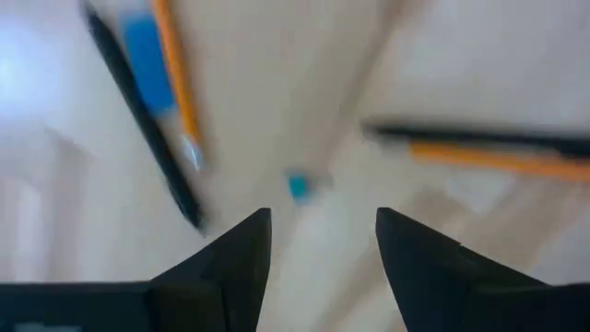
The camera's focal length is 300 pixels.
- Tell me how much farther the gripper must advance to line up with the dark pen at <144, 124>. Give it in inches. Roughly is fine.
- Roughly 3 inches.
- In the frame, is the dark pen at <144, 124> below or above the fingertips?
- In the frame, the dark pen at <144, 124> is above the fingertips.
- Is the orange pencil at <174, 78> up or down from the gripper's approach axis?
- It's up.
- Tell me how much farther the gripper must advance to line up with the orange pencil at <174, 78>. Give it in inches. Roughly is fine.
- Roughly 3 inches.
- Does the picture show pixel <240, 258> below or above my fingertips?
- Pixel <240, 258> appears below the fingertips in the picture.
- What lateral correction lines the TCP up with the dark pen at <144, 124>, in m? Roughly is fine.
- Something like 0.10 meters to the left.
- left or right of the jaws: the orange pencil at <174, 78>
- I'm going with left.
